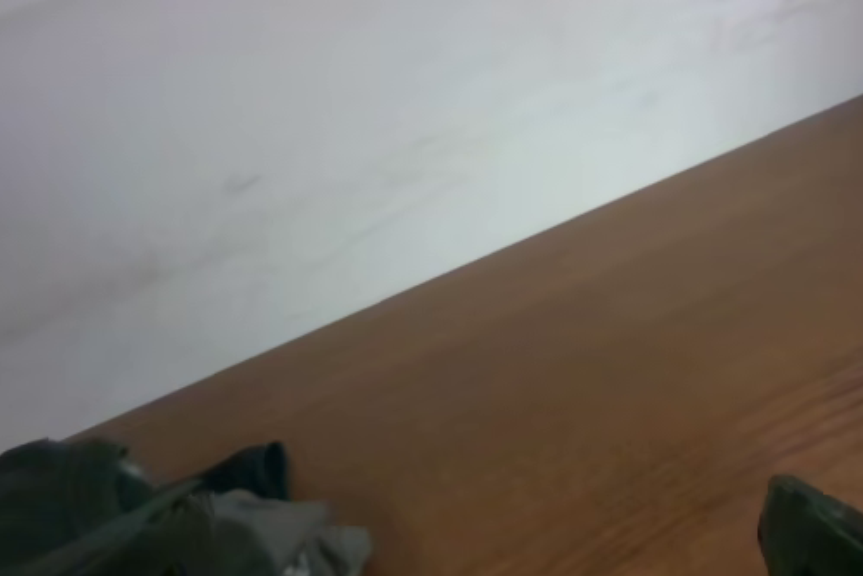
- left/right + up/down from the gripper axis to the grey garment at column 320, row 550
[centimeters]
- Aligning the claw with the grey garment at column 320, row 550 in the gripper frame takes 9cm to the left and 18cm down.
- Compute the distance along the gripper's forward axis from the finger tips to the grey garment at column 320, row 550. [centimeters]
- About 14cm.
